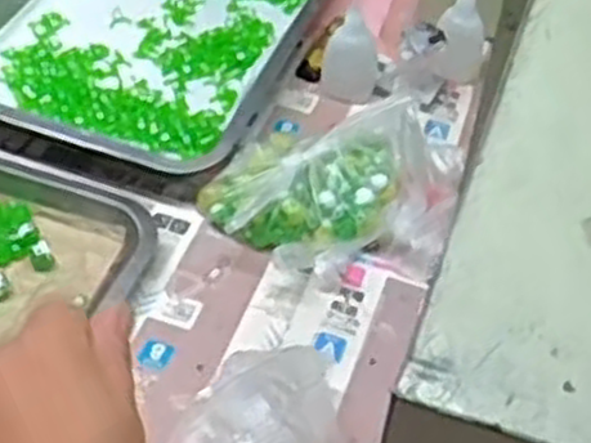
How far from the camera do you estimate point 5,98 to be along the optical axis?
2.591 ft

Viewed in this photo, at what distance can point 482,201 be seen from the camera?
34.6cm

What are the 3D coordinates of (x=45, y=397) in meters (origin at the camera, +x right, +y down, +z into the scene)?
(-0.091, 0.064, 0.367)

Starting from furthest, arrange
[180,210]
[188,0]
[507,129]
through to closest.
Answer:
1. [188,0]
2. [180,210]
3. [507,129]

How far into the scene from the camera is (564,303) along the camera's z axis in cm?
31.9

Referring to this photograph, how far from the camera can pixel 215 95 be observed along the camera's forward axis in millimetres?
803

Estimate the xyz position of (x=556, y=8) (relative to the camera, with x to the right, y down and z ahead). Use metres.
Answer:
(0.115, -0.094, 0.431)

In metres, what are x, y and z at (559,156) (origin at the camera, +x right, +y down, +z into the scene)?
(0.100, -0.025, 0.370)

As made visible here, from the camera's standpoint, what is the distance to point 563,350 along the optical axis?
30.7cm

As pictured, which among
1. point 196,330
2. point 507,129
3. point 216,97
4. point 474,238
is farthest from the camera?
point 216,97

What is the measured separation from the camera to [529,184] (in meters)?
0.356

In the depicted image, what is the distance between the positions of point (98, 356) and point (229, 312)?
10.75 inches

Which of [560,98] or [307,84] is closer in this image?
[560,98]

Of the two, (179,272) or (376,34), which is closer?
(179,272)

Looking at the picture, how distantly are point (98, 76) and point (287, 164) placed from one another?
19.7cm

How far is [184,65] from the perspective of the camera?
824 mm

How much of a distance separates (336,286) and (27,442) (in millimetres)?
353

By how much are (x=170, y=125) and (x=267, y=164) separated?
0.313 feet

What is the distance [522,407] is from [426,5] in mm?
622

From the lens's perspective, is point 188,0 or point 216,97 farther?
point 188,0

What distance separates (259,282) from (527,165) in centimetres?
34.6

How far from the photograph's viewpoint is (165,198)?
73.5 cm

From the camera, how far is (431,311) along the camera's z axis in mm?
317
